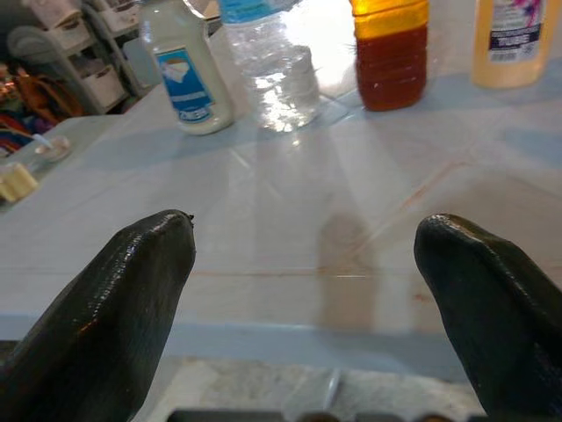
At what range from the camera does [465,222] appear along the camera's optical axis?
3.44 inches

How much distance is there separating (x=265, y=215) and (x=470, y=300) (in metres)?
0.164

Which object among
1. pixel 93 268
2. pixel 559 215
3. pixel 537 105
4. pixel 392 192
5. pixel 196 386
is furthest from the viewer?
pixel 196 386

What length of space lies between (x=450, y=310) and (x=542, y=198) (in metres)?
0.145

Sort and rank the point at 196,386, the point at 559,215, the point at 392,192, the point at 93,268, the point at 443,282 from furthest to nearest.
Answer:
the point at 196,386
the point at 392,192
the point at 559,215
the point at 443,282
the point at 93,268

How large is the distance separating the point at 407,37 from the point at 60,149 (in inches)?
45.00

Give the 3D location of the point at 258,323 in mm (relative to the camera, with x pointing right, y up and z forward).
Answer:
(-12, -54, 173)

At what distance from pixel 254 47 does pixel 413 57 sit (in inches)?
4.75

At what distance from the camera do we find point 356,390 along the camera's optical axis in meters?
0.814

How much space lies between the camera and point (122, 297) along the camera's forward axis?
2.49 inches

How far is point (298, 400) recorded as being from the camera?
0.835 m

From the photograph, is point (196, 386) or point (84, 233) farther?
point (196, 386)

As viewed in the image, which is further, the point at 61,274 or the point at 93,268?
the point at 61,274

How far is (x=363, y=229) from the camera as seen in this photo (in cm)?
20.2

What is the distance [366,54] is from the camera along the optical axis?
0.900 ft

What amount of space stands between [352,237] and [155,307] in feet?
0.459

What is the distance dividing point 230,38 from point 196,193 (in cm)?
12.0

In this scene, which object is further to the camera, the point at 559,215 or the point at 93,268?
the point at 559,215

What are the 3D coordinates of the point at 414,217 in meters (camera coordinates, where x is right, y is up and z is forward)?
(0.075, -0.004, 0.199)

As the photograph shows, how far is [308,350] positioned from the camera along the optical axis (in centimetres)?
16.6

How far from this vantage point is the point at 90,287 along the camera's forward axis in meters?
0.063

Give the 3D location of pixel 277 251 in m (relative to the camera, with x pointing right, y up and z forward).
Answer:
(-0.003, -0.023, 0.206)

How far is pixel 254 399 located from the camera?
861mm
